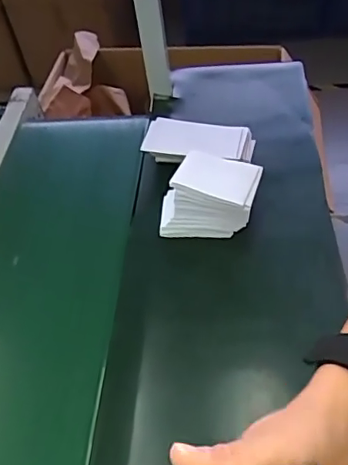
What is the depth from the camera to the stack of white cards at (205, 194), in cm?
75.5
